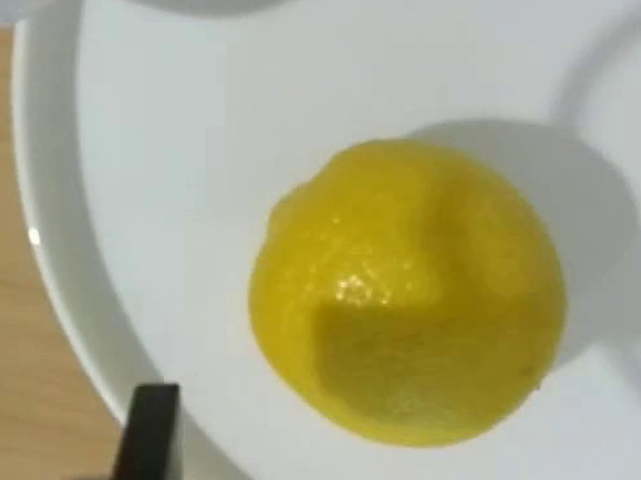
- How far off is the lemon @ x=404, y=279 from whoever took this picture?
1. 394 millimetres
2. 98 millimetres
3. 49 millimetres
4. 197 millimetres
- 4
- How wide does the hand have to open to take the lemon @ x=404, y=279?
1. 68 millimetres
2. 45 millimetres
3. 29 millimetres
- 1
